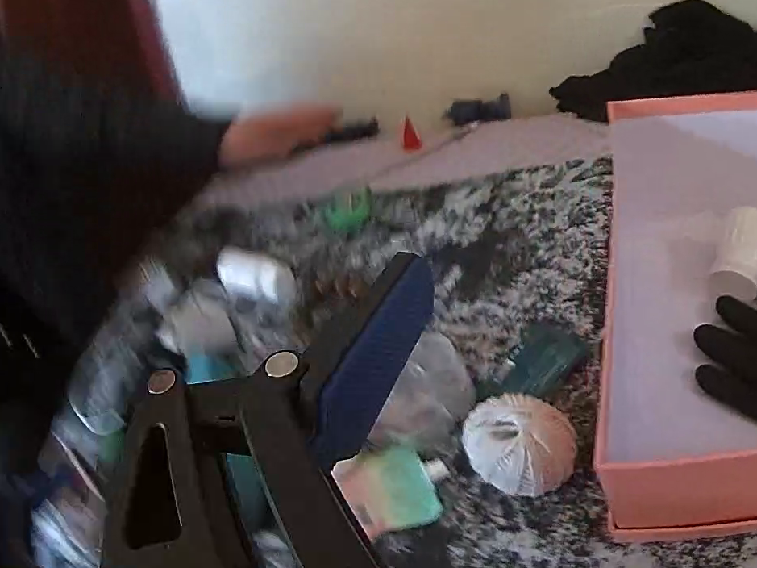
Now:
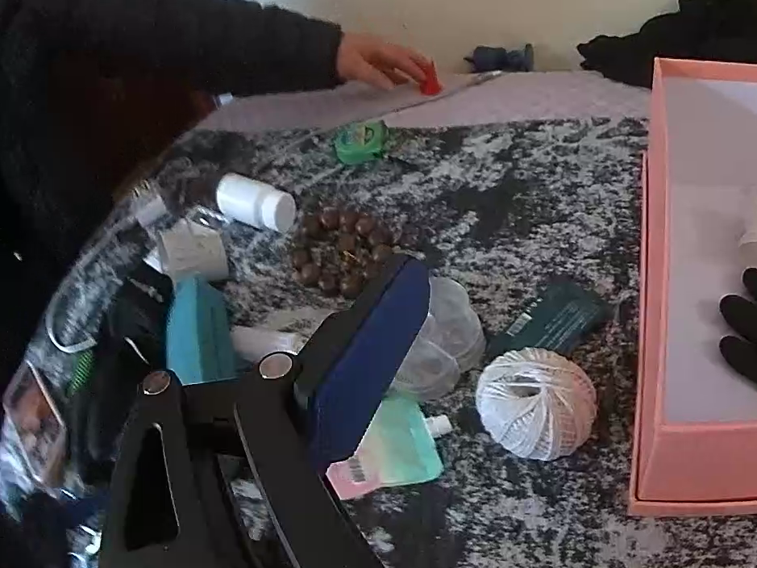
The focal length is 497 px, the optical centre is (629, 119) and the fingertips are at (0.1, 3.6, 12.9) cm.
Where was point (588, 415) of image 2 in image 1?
[567, 452]
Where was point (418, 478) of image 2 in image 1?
[421, 519]
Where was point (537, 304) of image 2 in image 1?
[520, 350]
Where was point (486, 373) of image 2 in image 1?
[470, 419]
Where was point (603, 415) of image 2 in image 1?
[588, 450]
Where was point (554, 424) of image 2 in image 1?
[533, 463]
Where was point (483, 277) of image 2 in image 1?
[470, 329]
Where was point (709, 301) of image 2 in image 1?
[683, 332]
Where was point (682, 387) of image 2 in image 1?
[659, 418]
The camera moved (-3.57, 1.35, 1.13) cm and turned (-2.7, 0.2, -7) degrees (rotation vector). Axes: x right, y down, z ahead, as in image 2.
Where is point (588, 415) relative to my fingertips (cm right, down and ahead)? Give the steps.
In image 1: (567, 452)
Lens distortion: too large to triangulate
Depth by eye ≈ 22.6 cm
Right of the camera ≈ -2.1 cm
Down from the camera ≈ 15.4 cm
From the fingertips = (right, down, depth) - fingertips = (-2.1, 15.4, 22.6) - (0.1, 3.6, 12.9) = (-2.2, 11.8, 9.7) cm
If I closed now, would that point be between the fingertips? no
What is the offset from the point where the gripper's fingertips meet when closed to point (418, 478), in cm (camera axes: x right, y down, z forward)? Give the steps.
In image 1: (421, 519)
Lens distortion: too large to triangulate
Depth by eye ≈ 20.0 cm
Right of the camera ≈ -11.5 cm
Down from the camera ≈ 19.6 cm
From the fingertips = (right, down, depth) - fingertips = (-11.5, 19.6, 20.0) - (0.1, 3.6, 12.9) = (-11.6, 16.0, 7.1) cm
If I closed now, would that point be between the fingertips? no
